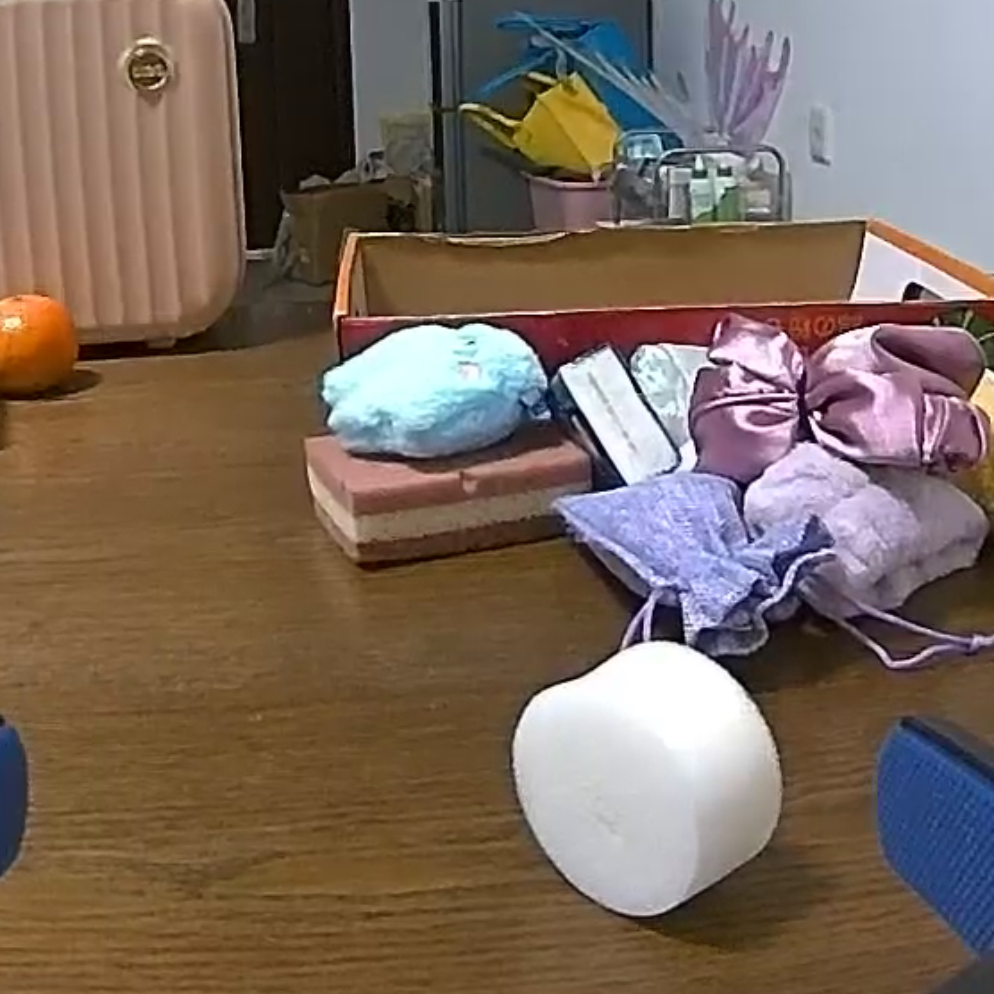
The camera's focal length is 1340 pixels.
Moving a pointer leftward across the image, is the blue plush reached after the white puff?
Yes.
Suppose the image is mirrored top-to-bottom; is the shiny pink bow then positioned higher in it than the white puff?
No.
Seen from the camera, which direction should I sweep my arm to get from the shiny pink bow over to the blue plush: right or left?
Left.
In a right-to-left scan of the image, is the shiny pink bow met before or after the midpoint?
Before.
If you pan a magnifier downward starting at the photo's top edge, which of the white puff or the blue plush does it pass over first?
The blue plush.
